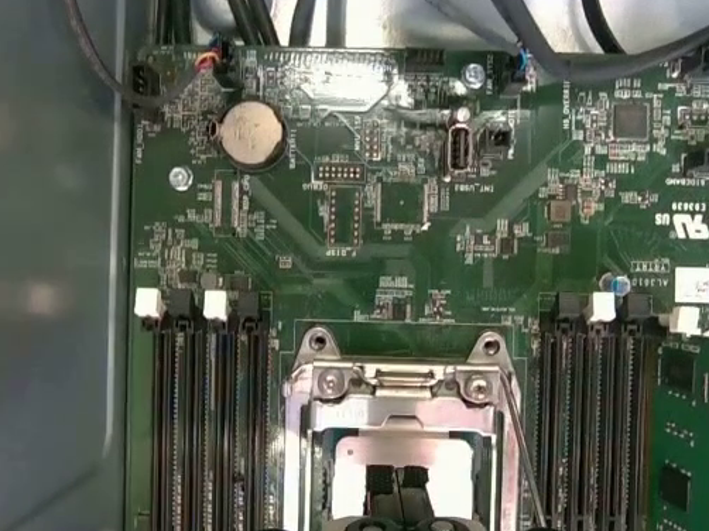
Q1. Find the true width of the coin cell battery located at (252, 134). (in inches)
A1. ~0.8 inches

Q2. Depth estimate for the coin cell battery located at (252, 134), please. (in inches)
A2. ~6.9 inches

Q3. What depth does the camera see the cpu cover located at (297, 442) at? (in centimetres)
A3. ~18.0 centimetres

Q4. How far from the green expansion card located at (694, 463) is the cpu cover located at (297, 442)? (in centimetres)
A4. ~11.7 centimetres

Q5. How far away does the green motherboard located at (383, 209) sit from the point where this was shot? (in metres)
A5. ~0.182 metres

